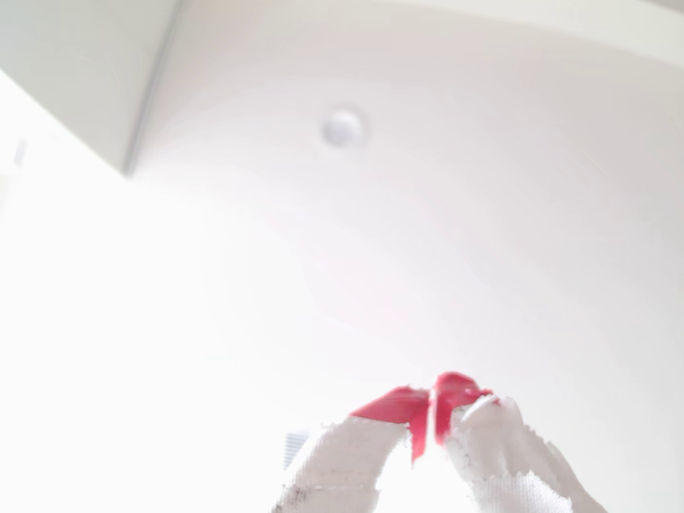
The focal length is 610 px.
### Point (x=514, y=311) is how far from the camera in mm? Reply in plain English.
The camera is separated from point (x=514, y=311) by 674mm.

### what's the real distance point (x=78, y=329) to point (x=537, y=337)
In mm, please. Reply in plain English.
The 3D distance between point (x=78, y=329) and point (x=537, y=337) comes to 562mm.

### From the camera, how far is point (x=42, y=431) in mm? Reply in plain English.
The picture puts point (x=42, y=431) at a depth of 683mm.

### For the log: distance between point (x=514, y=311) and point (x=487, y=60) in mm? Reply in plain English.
The distance of point (x=514, y=311) from point (x=487, y=60) is about 312mm.

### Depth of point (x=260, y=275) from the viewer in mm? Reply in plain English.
Seen from the camera, point (x=260, y=275) lies at a depth of 687mm.

